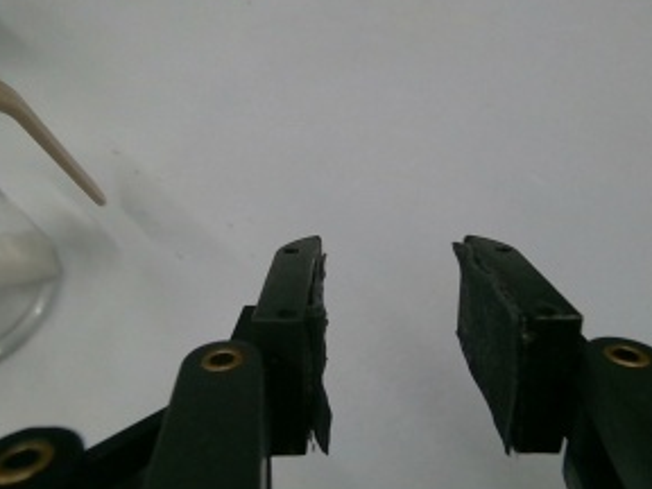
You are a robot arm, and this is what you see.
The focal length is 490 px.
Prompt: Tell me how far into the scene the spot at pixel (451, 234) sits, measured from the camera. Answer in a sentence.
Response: From the lens, the spot at pixel (451, 234) is about 0.221 m away.

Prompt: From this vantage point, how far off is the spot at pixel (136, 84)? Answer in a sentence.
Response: The distance between the camera and the spot at pixel (136, 84) comes out to 0.309 m.

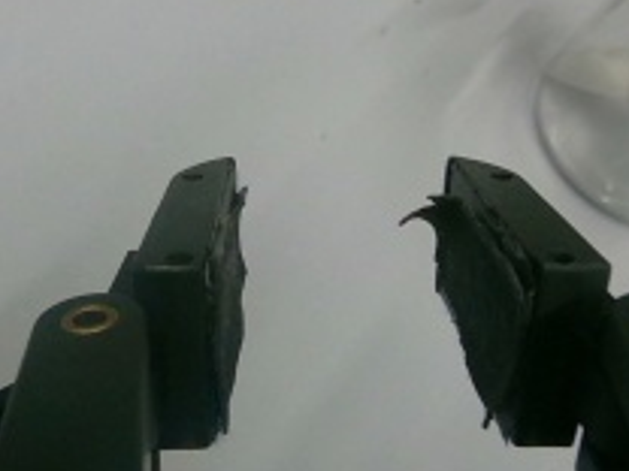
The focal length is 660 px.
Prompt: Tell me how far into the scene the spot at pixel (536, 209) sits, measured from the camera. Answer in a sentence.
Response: From the lens, the spot at pixel (536, 209) is about 0.092 m away.

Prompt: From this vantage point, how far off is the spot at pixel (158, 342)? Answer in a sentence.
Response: The distance between the camera and the spot at pixel (158, 342) comes out to 0.079 m.

